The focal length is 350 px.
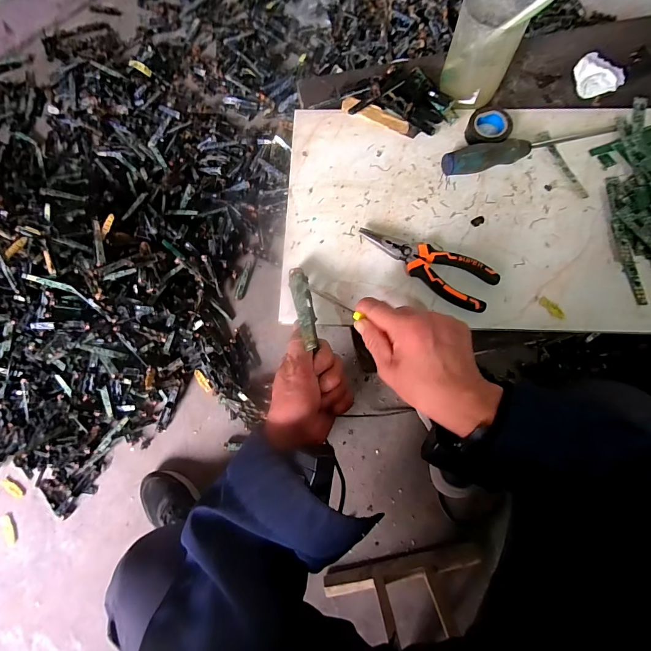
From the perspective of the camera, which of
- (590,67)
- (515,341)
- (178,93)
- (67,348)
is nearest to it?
(515,341)

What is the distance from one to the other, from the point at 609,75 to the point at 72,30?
1.38 meters

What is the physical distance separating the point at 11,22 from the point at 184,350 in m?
1.07

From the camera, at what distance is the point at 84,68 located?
986 millimetres

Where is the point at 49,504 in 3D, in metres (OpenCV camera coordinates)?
(-0.574, 0.374, 0.727)

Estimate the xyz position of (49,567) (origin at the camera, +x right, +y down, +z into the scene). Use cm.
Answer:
(-55.8, 49.1, 70.6)

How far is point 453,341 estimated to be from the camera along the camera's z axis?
0.944 ft

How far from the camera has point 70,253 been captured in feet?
2.29

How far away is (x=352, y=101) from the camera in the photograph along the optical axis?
0.45 meters

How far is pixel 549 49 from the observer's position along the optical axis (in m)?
0.48

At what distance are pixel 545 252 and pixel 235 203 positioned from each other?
28.57 inches

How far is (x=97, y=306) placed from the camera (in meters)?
0.71

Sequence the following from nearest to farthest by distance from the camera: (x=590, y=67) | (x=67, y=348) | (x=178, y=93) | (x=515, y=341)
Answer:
(x=515, y=341) < (x=590, y=67) < (x=67, y=348) < (x=178, y=93)

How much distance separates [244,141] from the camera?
3.061 feet

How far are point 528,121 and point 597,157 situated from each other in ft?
0.30

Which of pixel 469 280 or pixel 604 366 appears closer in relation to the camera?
pixel 469 280

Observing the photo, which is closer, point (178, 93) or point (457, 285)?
point (457, 285)

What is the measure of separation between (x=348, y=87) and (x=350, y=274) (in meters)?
0.26

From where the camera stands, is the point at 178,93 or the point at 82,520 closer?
the point at 82,520

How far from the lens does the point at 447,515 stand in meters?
0.70

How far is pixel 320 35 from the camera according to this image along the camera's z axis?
1.02 metres

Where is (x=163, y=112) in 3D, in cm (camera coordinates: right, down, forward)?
(-44.7, -59.0, 96.5)

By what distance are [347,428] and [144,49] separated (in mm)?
1178
